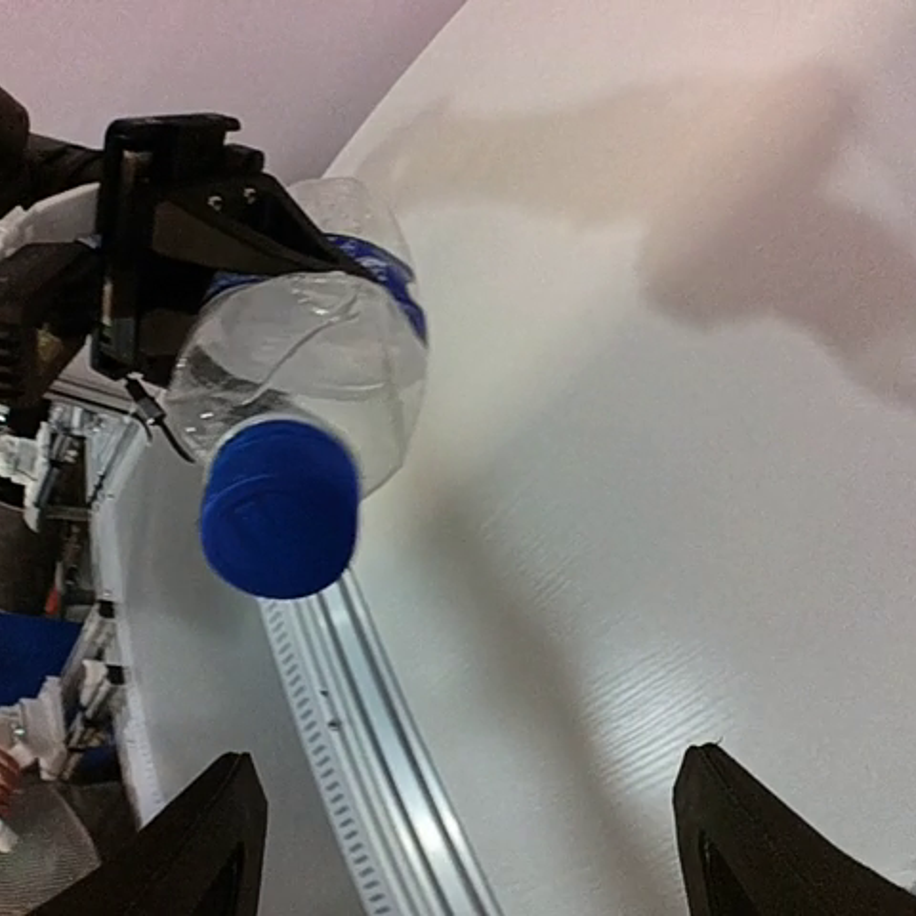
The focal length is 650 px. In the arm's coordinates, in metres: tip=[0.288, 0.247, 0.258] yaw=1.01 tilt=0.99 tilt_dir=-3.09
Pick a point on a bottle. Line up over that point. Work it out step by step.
Bottle: pixel (294, 395)
Spot straight below the gripper: (811, 681)
Gap right in the picture ≈ -0.050 m
Gap up in the picture ≈ 0.082 m
Picture right, in the arm's axes = (cos(yaw), sin(yaw)) = (cos(1.01), sin(1.01)) = (0.532, 0.847)
Picture up, in the arm's axes = (-sin(yaw), cos(yaw)) = (-0.847, 0.532)
Move = gap right · picture right + gap up · picture up = -0.050 · (0.532, 0.847) + 0.082 · (-0.847, 0.532) = (-0.096, 0.001) m
Goal = tip + move = (0.288, 0.247) + (-0.096, 0.001) = (0.192, 0.248) m
Length of the move = √((-0.096)² + 0.001²) = 0.096 m
Already lined up (within 0.02 m)? 0.096 ≥ 0.02, so no
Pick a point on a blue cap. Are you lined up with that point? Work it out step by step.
Blue cap: pixel (281, 497)
Spot straight below the gripper: (811, 681)
Gap right in the picture ≈ -0.024 m
Gap up in the picture ≈ 0.049 m
Picture right, in the arm's axes = (cos(yaw), sin(yaw)) = (cos(1.01), sin(1.01)) = (0.532, 0.847)
Picture up, in the arm's axes = (-sin(yaw), cos(yaw)) = (-0.847, 0.532)
Move = gap right · picture right + gap up · picture up = -0.024 · (0.532, 0.847) + 0.049 · (-0.847, 0.532) = (-0.054, 0.006) m
Goal = tip + move = (0.288, 0.247) + (-0.054, 0.006) = (0.234, 0.253) m
Length of the move = √((-0.054)² + 0.006²) = 0.054 m
Lined up (within 0.02 m)? 0.054 ≥ 0.02, so no
